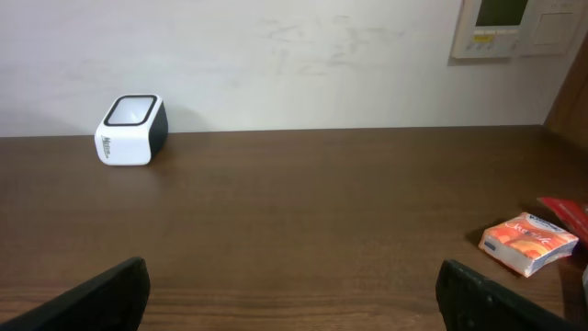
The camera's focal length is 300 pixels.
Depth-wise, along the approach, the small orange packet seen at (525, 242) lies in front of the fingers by 17cm.
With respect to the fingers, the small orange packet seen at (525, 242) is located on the right.
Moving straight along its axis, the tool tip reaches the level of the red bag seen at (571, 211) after 22cm.
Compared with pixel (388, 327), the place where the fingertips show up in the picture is higher.
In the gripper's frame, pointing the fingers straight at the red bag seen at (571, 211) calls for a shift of 32cm right and 12cm down.
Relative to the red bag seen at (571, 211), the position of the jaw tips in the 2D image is lower.
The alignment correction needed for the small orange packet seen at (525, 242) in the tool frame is 24cm right and 13cm down.
